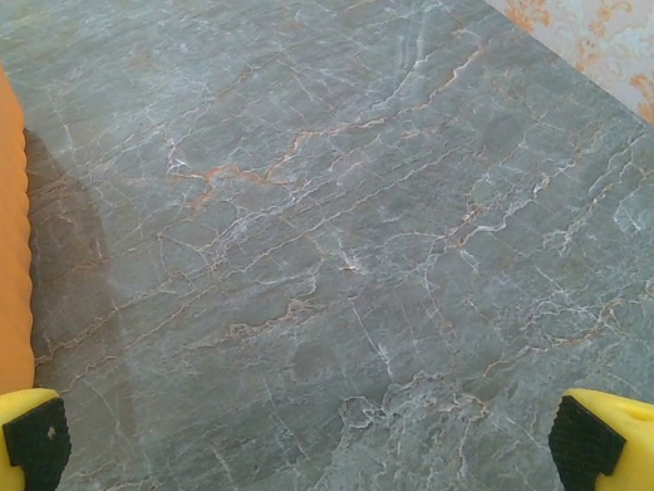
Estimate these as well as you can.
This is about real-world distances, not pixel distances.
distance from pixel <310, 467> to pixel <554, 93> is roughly 222 mm
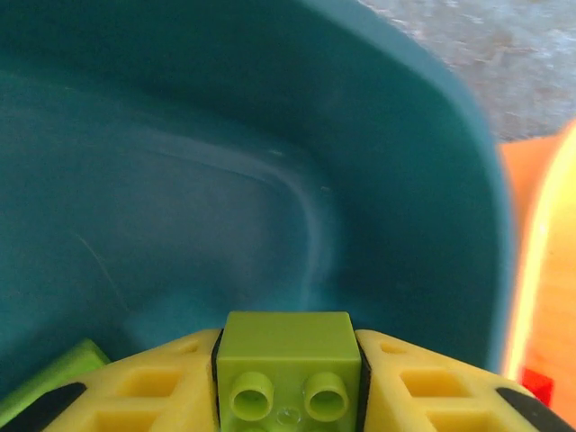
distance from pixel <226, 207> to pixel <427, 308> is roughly 68 mm
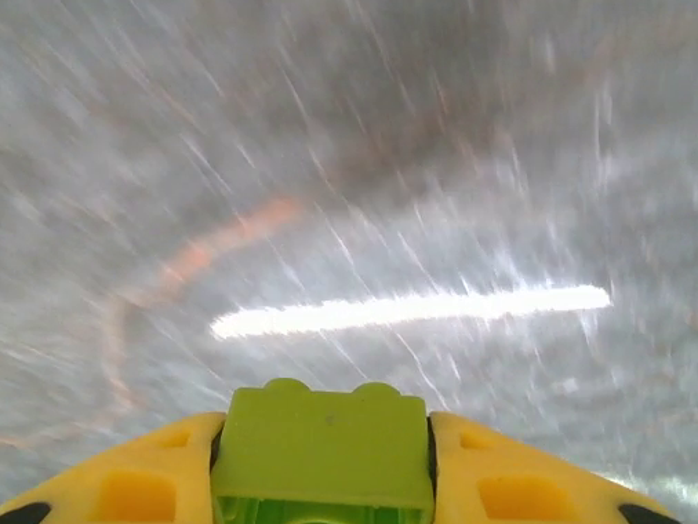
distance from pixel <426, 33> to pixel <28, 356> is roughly 175 mm
